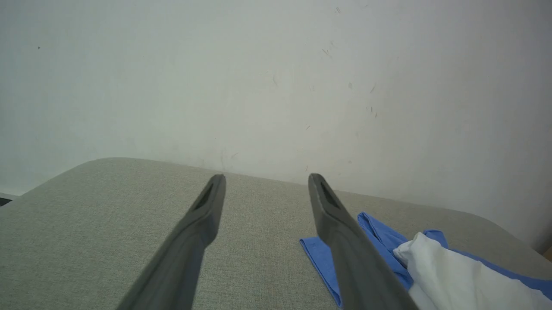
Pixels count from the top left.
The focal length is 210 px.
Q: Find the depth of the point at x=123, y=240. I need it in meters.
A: 0.271 metres
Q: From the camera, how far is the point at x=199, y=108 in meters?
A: 0.590 metres
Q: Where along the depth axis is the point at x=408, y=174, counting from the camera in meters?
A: 0.671 metres
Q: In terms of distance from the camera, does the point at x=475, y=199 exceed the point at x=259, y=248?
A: yes
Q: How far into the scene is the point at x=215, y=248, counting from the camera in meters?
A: 0.283 metres
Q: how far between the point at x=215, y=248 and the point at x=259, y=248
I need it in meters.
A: 0.060 metres
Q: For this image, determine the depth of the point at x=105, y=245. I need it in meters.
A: 0.260 metres
